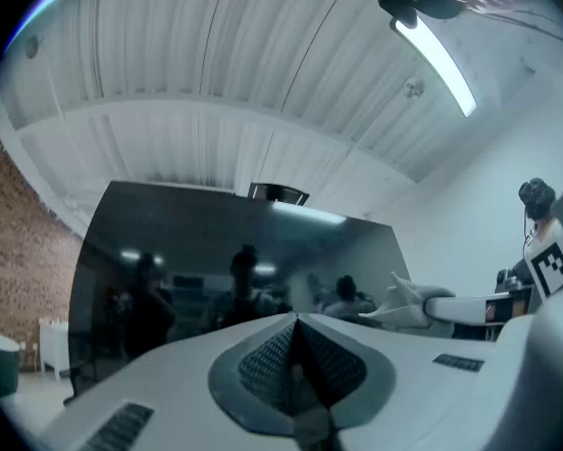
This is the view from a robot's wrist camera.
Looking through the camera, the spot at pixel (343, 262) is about 56.7 cm away.
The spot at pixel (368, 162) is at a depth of 181.9 cm.
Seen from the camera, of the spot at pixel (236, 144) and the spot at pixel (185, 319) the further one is the spot at pixel (236, 144).
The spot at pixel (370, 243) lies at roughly 70.0 cm from the camera.
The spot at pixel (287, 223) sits 58.1 cm from the camera.
